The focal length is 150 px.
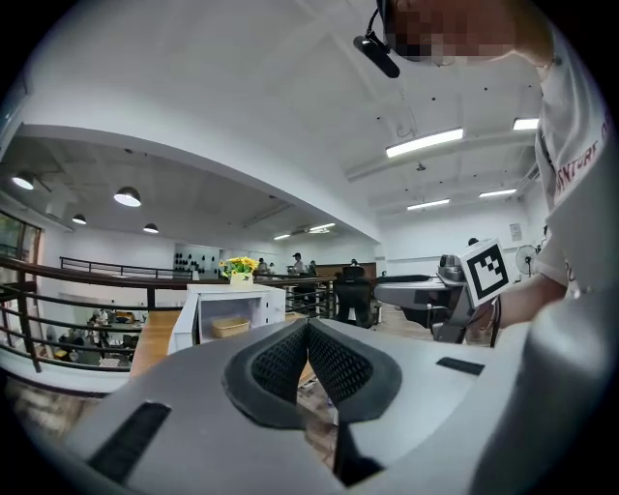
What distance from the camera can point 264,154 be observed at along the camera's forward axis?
64.77 inches

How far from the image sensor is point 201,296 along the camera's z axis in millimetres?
467

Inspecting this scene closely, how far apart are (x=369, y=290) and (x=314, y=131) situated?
2827 millimetres

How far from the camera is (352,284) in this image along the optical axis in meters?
1.818

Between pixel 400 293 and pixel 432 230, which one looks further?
pixel 432 230

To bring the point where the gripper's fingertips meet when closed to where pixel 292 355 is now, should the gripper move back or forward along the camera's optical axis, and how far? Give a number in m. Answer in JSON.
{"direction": "back", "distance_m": 0.026}

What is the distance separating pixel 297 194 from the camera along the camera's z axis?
78.89 inches

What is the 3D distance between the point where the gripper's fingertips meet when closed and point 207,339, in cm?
63.6

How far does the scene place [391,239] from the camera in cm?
493.7

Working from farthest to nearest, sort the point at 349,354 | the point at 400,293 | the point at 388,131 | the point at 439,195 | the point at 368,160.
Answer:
the point at 439,195, the point at 368,160, the point at 388,131, the point at 400,293, the point at 349,354

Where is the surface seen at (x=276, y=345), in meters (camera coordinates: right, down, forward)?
(-0.018, 0.056, 0.072)

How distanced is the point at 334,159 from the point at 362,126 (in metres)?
0.980

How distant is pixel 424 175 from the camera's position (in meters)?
2.982

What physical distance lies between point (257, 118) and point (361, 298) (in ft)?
9.285

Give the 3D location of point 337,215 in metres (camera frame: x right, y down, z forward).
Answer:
(0.564, -0.634, 2.790)

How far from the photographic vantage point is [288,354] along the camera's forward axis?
0.080 m

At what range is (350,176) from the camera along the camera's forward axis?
3272 mm

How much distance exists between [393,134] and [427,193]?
2.672 m

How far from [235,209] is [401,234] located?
595.5cm

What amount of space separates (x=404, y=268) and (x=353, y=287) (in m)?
4.036

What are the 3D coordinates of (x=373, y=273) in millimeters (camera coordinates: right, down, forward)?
(2462, 972, 5168)

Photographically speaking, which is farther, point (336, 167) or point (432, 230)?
point (432, 230)

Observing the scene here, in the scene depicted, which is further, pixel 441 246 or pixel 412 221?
pixel 412 221

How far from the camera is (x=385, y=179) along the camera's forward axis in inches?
132.57

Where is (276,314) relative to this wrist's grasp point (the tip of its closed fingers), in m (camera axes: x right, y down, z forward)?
(-0.171, 0.290, 0.583)

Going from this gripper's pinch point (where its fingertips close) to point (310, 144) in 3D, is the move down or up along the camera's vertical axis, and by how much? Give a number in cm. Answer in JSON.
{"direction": "up", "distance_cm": 199.3}

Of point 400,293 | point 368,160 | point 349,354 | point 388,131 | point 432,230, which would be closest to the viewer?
point 349,354
